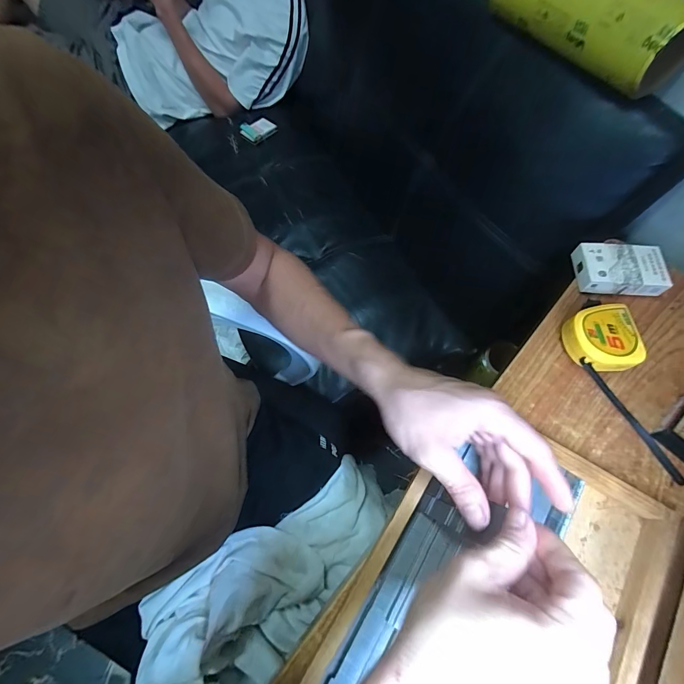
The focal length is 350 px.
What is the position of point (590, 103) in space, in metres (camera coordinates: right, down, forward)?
(0.386, -0.370, 0.543)

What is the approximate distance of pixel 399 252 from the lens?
84.3cm

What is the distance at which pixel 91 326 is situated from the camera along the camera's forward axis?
21.0 centimetres

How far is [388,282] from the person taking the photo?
2.810 ft

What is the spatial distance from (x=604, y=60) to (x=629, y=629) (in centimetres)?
65.3

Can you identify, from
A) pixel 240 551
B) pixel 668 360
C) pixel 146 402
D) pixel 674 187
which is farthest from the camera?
pixel 674 187

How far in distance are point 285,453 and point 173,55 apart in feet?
4.326

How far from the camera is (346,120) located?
1016mm

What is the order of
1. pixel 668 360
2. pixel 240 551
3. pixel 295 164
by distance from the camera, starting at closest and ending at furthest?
pixel 668 360 < pixel 240 551 < pixel 295 164

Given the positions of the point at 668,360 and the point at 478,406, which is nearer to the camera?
the point at 478,406

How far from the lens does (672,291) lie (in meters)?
0.414

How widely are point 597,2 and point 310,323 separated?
587mm

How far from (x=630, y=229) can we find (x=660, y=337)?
0.942 feet

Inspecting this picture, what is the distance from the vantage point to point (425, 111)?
0.867 metres

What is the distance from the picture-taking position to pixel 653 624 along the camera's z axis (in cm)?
26.4

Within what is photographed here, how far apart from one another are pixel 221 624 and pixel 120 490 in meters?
0.249

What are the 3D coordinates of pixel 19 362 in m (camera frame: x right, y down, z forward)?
(-0.164, 0.011, 0.178)

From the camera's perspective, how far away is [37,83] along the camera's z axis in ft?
0.605

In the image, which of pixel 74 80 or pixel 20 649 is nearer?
pixel 74 80

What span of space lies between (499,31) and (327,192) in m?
0.511

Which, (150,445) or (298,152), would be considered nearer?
(150,445)

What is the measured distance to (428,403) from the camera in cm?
26.0

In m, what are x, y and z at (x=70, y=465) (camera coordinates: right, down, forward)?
(-0.164, 0.074, 0.211)
